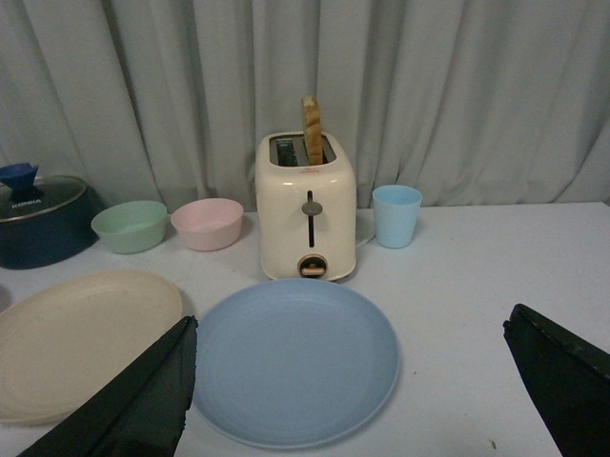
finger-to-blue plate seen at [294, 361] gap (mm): 340
